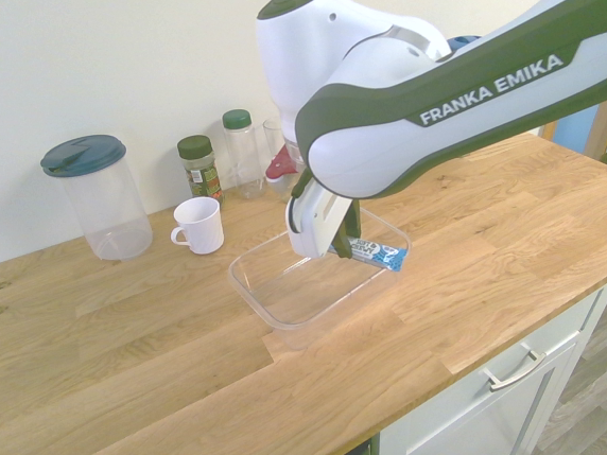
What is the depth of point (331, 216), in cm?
48.3
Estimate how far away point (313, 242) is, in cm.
45.6
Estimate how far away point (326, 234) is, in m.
0.478
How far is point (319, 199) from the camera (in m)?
0.446
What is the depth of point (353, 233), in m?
0.605
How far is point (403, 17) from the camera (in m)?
0.356
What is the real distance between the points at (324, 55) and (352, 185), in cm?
12.8
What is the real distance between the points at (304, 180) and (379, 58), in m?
0.159
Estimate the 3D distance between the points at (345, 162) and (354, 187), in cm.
2.4
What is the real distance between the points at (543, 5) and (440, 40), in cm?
13.5
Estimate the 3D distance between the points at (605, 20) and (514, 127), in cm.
6.8
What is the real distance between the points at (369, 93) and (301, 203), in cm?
18.1
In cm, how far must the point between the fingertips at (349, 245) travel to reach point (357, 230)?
2.8
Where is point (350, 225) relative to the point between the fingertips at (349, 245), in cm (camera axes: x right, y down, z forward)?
0.0, -3.0, -1.7
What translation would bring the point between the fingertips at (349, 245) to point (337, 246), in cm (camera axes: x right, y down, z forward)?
-1.8, 0.0, -2.9
